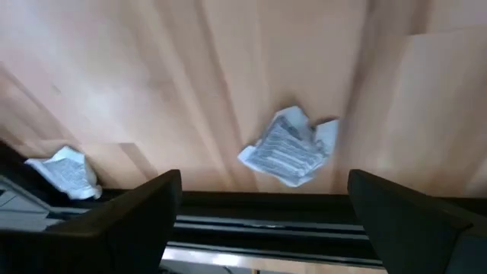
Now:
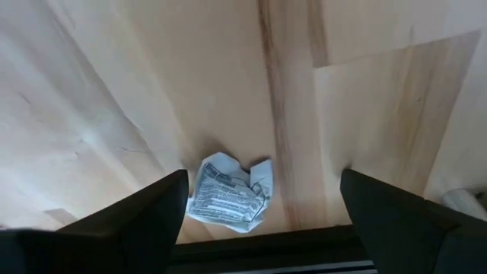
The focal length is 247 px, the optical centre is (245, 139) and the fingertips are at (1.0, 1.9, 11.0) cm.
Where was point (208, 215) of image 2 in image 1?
[265, 166]
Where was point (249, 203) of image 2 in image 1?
[307, 159]
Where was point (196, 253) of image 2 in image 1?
[236, 201]
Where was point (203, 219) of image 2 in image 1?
[259, 169]
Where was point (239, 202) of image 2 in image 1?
[297, 157]
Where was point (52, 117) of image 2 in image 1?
[150, 54]
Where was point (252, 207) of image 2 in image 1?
[308, 163]
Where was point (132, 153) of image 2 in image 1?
[212, 98]
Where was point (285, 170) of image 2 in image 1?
[348, 132]
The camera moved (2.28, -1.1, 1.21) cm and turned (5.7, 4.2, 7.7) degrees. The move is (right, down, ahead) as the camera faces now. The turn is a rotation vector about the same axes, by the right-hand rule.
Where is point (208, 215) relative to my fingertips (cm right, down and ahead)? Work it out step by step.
Match in image 1: (265, 166)
Lens distortion: small
With the camera's turn undone = (265, 166) rotated by (-5.7, -4.2, -7.7) degrees = (252, 189)
Parallax in x = 252 - 208 = 44 px
Pixels from centre = 252 - 245 = 7 px
Depth = (focal length * move right - pixels from centre * move ahead) / parallax = (247 * 2.28 - 7 * 1.21) / 44 = (563.16 - 8.47) / 44 = 554.69 / 44 = 12.6 cm
Right of the camera = (x - centre x) * depth / focal length = (208 - 245) * 12.6 / 247 = -1.9 cm
Down from the camera = (y - centre y) * depth / focal length = (215 - 139) * 12.6 / 247 = 3.9 cm
Offset = (right, down, depth) - fingertips = (-1.9, 3.9, 12.6) - (1.0, 1.9, 11.0) = (-2.9, 2.0, 1.6) cm
If I closed now, would that point be between the fingertips? no
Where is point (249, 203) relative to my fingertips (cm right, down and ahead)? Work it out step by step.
Match in image 1: (307, 159)
Lens distortion: small
With the camera's turn undone = (307, 159) rotated by (-5.7, -4.2, -7.7) degrees = (292, 176)
Parallax in x = 292 - 249 = 43 px
Pixels from centre = 292 - 245 = 47 px
Depth = (focal length * move right - pixels from centre * move ahead) / parallax = (247 * 2.28 - 47 * 1.21) / 43 = (563.16 - 56.87) / 43 = 506.29 / 43 = 11.8 cm
Right of the camera = (x - centre x) * depth / focal length = (249 - 245) * 11.8 / 247 = 0.2 cm
Down from the camera = (y - centre y) * depth / focal length = (203 - 139) * 11.8 / 247 = 3.1 cm
Offset = (right, down, depth) - fingertips = (0.2, 3.1, 11.8) - (1.0, 1.9, 11.0) = (-0.8, 1.2, 0.8) cm
If I closed now, would that point be between the fingertips? maybe
